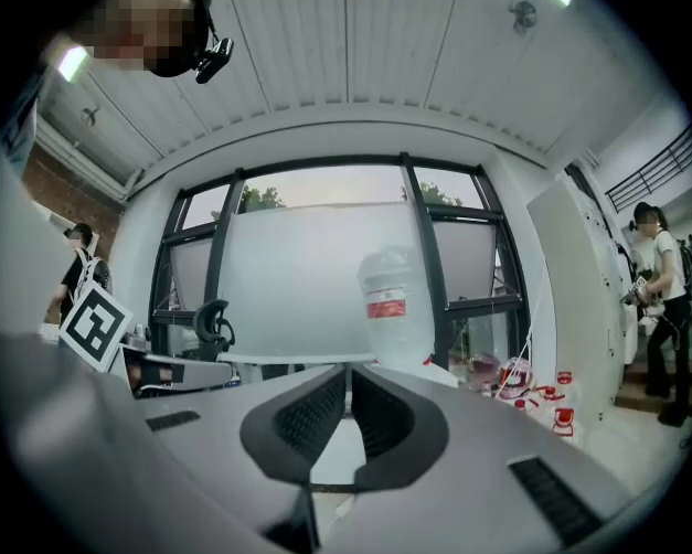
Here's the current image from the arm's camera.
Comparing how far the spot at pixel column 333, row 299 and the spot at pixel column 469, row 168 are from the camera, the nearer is the spot at pixel column 333, row 299.
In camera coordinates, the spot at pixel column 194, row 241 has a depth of 4.3 ft.
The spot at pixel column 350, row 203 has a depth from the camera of 4.3 ft.
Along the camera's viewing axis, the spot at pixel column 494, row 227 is 4.2 ft out.
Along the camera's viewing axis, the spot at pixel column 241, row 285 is 3.9 ft out.
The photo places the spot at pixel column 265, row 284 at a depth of 3.9 ft.
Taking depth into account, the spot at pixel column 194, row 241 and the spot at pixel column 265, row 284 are 3.2 ft apart.
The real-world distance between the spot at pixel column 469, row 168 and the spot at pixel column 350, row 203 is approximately 4.9 ft.
